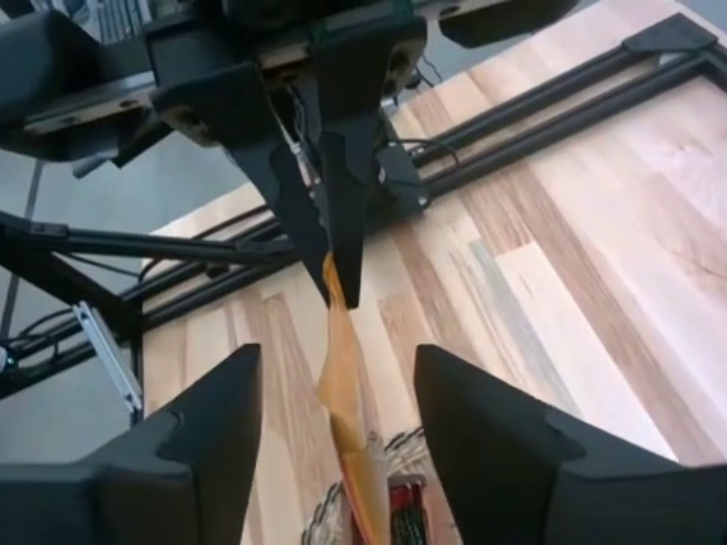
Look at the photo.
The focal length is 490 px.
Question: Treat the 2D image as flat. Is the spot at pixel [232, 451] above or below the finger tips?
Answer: below

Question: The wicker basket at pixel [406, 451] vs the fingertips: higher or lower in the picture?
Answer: lower

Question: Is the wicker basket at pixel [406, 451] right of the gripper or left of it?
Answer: right

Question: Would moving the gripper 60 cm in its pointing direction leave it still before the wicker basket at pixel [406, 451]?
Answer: no

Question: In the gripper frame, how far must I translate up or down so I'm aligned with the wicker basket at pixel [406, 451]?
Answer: 25.4 cm down

